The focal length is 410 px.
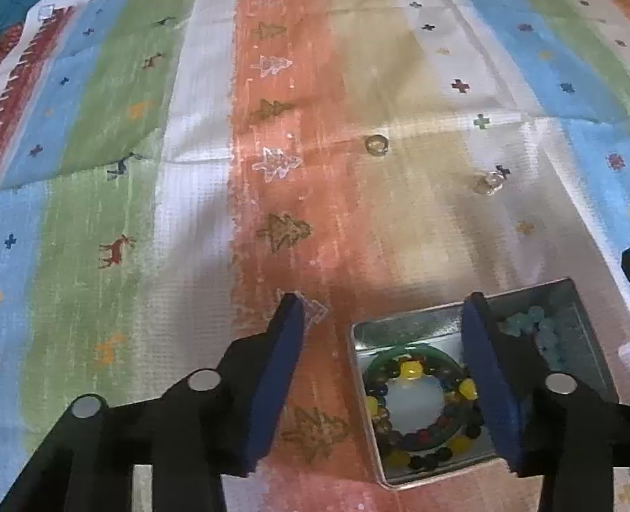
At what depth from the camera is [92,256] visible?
0.976 feet

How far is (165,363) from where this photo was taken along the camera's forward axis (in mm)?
256

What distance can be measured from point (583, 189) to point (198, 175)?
0.332 meters

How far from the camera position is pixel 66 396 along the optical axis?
24.5cm

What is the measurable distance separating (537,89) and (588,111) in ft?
0.209

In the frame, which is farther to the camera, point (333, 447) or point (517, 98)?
point (517, 98)

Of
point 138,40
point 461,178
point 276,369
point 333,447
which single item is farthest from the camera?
point 138,40

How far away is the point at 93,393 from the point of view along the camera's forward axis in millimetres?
247

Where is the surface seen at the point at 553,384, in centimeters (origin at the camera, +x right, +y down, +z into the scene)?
(4.8, 2.9, 7.3)

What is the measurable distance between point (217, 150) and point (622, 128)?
414 millimetres

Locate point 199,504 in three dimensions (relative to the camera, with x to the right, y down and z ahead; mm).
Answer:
(-20, 41, 57)

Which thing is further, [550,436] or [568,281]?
[568,281]

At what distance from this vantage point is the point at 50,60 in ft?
1.421

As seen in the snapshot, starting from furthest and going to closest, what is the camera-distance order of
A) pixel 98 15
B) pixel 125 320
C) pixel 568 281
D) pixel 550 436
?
1. pixel 98 15
2. pixel 125 320
3. pixel 568 281
4. pixel 550 436

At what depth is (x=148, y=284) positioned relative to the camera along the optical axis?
285mm

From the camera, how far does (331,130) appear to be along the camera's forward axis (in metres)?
0.347

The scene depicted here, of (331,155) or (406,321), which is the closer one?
(406,321)

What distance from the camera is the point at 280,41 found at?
1.336 ft

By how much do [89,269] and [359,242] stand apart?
212mm

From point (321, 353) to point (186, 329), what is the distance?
91 mm

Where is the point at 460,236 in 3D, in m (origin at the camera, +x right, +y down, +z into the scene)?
(0.109, -0.014, 0.297)

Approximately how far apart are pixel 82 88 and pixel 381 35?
0.351 meters

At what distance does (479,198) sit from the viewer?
0.308 m
